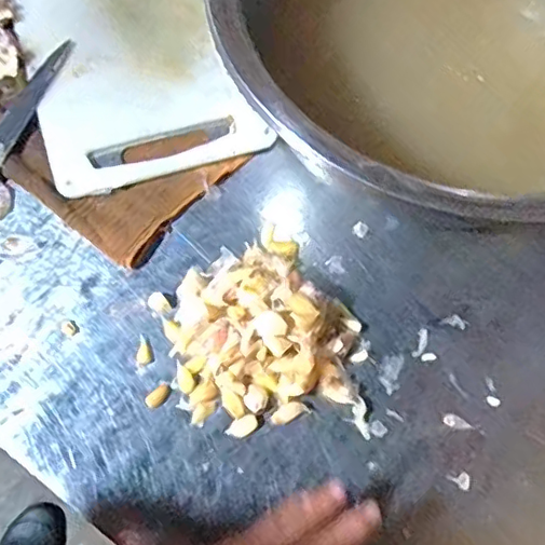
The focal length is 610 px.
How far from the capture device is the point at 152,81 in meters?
0.667

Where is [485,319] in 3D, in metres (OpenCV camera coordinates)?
(0.206, 0.047, 0.615)

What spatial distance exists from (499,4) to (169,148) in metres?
0.400

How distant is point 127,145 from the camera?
25.35 inches

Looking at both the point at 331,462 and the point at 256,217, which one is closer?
the point at 331,462

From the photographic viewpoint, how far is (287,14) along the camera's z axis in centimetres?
75.3

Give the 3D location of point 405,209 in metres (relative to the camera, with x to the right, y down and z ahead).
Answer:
(0.134, -0.064, 0.640)

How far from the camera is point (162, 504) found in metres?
0.529

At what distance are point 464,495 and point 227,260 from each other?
0.303 meters

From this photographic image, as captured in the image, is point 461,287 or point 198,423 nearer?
point 198,423

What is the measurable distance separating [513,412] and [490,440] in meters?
0.036

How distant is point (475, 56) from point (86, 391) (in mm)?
550

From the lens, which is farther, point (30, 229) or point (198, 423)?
point (30, 229)

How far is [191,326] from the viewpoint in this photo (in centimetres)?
57.4

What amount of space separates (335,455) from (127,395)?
0.641ft

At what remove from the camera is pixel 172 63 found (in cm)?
68.0

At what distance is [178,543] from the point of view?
523 millimetres

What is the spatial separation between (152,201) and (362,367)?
26.6 centimetres

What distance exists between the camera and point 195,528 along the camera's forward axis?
0.527 m

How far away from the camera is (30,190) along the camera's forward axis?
62.3 centimetres

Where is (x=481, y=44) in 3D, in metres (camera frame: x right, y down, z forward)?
(0.232, -0.254, 0.706)
